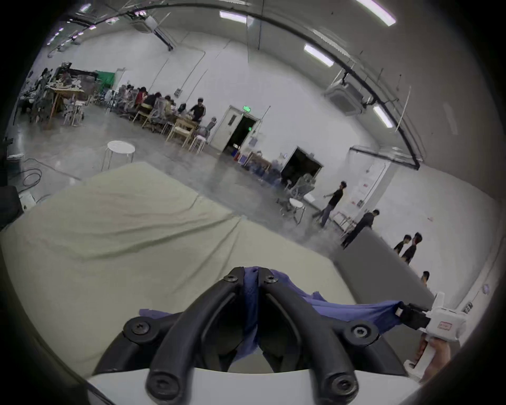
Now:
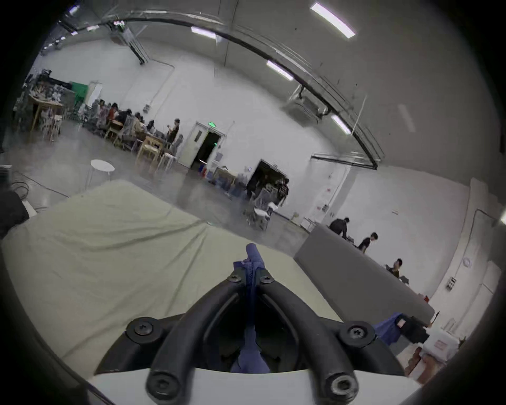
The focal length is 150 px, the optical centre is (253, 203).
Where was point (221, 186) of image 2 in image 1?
[255, 172]
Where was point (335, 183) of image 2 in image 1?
[373, 178]
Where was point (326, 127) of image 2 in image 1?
[367, 119]
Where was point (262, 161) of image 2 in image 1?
[298, 149]
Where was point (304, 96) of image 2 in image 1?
[347, 82]
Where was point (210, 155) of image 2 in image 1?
[244, 139]
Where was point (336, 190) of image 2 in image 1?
[373, 187]
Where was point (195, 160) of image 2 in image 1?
[229, 144]
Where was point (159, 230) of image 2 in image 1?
[177, 228]
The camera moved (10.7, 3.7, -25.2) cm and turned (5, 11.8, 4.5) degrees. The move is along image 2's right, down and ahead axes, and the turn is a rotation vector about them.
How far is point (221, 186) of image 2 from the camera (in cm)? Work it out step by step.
Same point in image 1: (255, 172)
Lens distortion: small
Corrected for the turn = (255, 172) rotated by (-5, -11.8, -4.5) degrees = (222, 186)
Disparity in x = 222 − 221 = 1 px, too small to triangulate
Estimated depth ≈ 635.9 cm
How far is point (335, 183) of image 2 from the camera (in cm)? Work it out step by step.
Same point in image 1: (373, 178)
Lens distortion: too large to triangulate
Estimated depth ≈ 753.6 cm
